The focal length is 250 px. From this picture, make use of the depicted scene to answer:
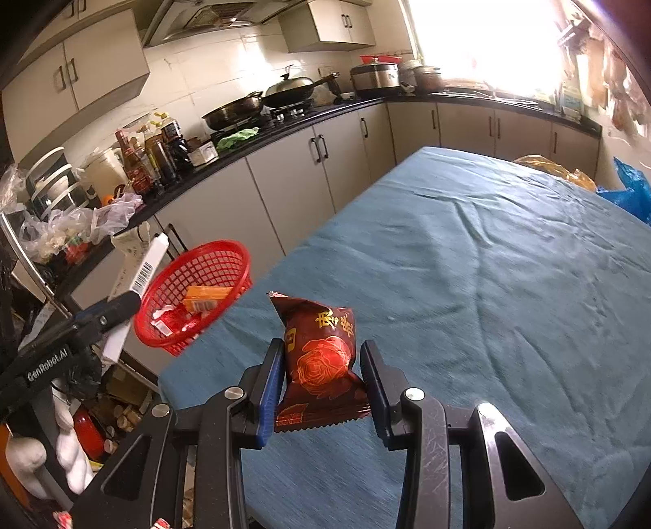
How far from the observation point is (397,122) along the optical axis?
1.378 metres

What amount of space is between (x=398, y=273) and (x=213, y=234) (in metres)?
0.764

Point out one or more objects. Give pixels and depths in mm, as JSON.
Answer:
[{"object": "blue-covered table", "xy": [467, 265], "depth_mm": 234}, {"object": "basket", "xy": [199, 280], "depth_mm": 420}, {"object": "dark red snack packet", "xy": [321, 354], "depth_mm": 99}]

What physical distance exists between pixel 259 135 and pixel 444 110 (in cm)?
112.6

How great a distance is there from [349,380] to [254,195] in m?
0.936

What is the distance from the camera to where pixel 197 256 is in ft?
1.312

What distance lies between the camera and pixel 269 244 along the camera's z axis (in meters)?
1.053

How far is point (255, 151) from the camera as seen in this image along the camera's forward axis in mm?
835

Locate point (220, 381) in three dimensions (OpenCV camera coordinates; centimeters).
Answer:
(-9.2, 9.2, 20.3)

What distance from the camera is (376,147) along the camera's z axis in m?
1.401

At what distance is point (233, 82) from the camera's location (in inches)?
41.83

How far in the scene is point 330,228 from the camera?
33.4 cm

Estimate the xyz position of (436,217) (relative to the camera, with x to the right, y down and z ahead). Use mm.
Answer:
(157, -86, 305)

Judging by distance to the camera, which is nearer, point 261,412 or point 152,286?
point 261,412

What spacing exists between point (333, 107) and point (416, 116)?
58.6 cm

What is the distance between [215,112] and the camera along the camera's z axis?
849mm

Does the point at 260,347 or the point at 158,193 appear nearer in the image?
the point at 260,347

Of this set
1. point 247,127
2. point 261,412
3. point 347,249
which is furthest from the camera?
point 247,127
